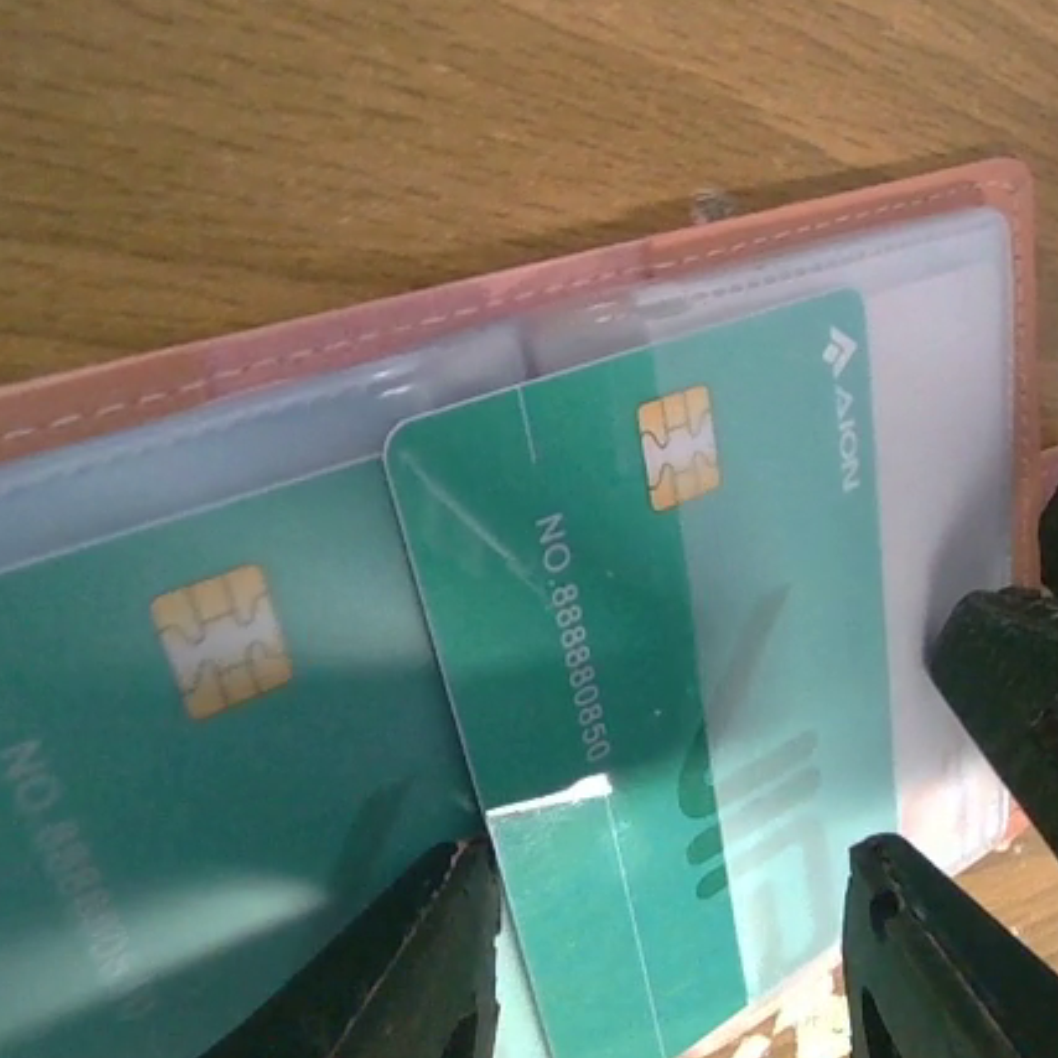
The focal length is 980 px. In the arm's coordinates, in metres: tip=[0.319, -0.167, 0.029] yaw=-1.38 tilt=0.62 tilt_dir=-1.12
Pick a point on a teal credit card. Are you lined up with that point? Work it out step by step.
Teal credit card: at (645, 526)
Going straight down, the gripper lands at: (613, 849)
Gap right in the image ≈ 0.004 m
Gap up in the image ≈ 0.035 m
Image right, in the arm's axes = (cos(yaw), sin(yaw)) = (cos(-1.38), sin(-1.38)) = (0.190, -0.982)
Image up, in the arm's axes = (-sin(yaw), cos(yaw)) = (0.982, 0.190)
Move = gap right × image right + gap up × image up = 0.004 × (0.190, -0.982) + 0.035 × (0.982, 0.190) = (0.035, 0.003) m
Target = tip + move = (0.319, -0.167) + (0.035, 0.003) = (0.354, -0.164) m
Length of the move = √(0.035² + 0.003²) = 0.035 m
Lined up (within 0.02 m)? 0.035 ≥ 0.02, so no
